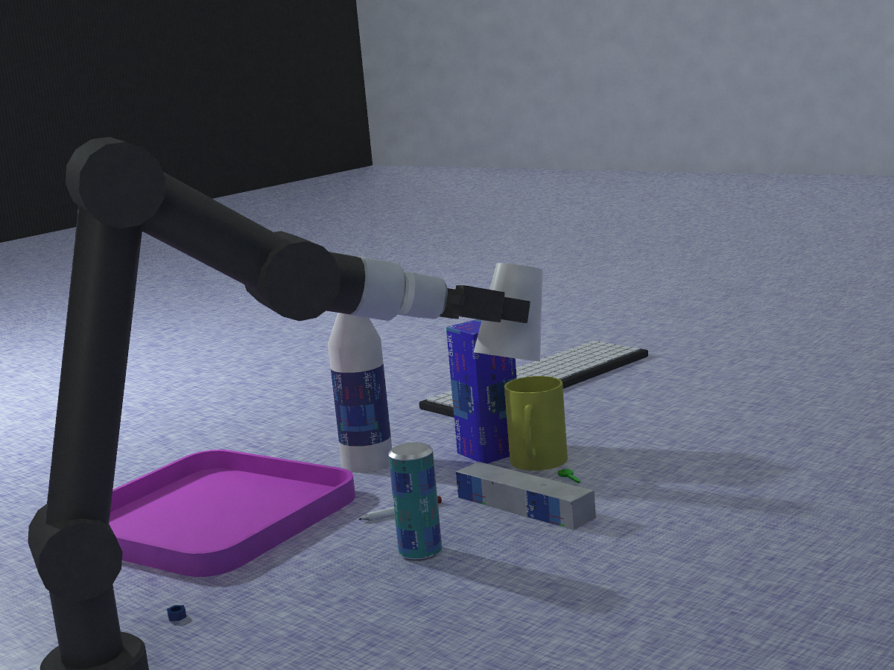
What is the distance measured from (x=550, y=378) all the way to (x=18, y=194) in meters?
3.04

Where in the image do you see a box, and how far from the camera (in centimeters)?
(527,495), 163.0 centimeters

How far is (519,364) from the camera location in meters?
2.33

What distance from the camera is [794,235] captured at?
3.27 m

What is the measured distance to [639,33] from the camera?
455.4 centimetres

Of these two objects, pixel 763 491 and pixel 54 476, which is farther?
pixel 763 491

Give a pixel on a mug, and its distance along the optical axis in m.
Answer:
(536, 423), 1.782 m

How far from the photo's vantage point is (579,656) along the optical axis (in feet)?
4.21

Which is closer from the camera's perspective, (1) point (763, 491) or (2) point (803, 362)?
(1) point (763, 491)

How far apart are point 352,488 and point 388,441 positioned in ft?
0.45

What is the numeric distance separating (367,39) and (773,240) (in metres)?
2.69

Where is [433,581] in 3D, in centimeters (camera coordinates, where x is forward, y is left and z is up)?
(147.9, 1.5, -28.3)

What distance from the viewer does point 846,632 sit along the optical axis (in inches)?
50.51

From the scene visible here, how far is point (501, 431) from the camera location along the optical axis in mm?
1848

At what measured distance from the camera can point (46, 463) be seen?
2.02 metres

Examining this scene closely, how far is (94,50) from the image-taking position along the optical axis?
4.53 metres

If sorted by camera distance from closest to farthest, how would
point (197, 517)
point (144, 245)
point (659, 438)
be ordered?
point (197, 517) → point (659, 438) → point (144, 245)

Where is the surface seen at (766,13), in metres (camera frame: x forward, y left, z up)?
(4.217, -1.044, 1.054)

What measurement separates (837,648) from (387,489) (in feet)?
2.31
